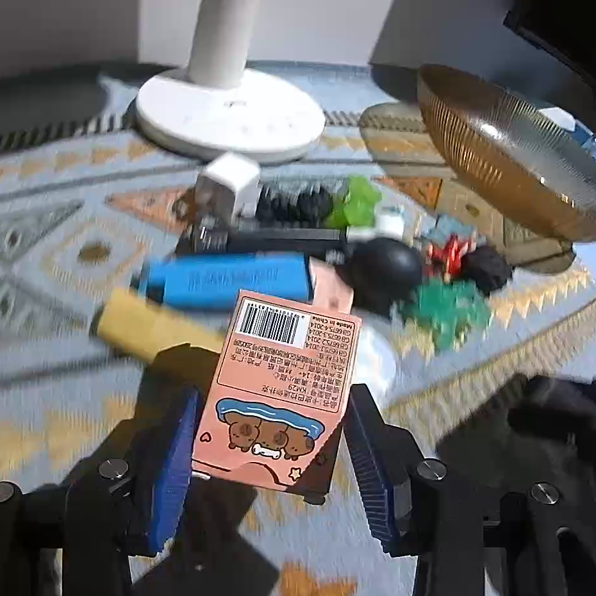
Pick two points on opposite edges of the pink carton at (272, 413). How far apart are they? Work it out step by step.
Physical size ~ 5.5 cm
Endpoints: (257, 485), (298, 302)
Size in the image = sqrt((298 - 257)**2 + (485 - 302)**2) = 188 px
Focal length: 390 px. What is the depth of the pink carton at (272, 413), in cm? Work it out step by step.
Distance from the camera = focal length * physical size / size in the image = 390 * 5.5 / 188 = 11.4 cm
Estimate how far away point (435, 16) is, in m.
0.369
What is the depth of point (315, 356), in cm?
11.3
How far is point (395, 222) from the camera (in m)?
0.224
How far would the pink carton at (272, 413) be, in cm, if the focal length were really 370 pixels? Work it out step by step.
Distance from the camera = focal length * physical size / size in the image = 370 * 5.5 / 188 = 10.8 cm
